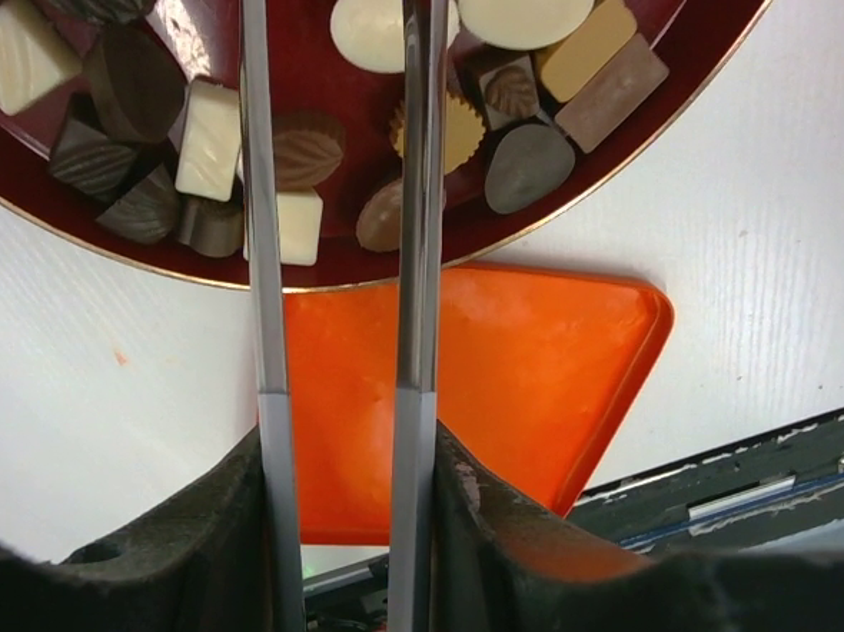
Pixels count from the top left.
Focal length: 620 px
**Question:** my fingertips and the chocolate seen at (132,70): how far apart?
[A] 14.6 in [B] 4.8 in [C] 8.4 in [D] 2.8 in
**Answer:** B

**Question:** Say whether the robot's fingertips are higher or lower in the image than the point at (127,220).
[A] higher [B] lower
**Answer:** B

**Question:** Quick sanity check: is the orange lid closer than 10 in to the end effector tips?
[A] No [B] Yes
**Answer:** B

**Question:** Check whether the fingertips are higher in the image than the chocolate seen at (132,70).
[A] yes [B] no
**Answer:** B

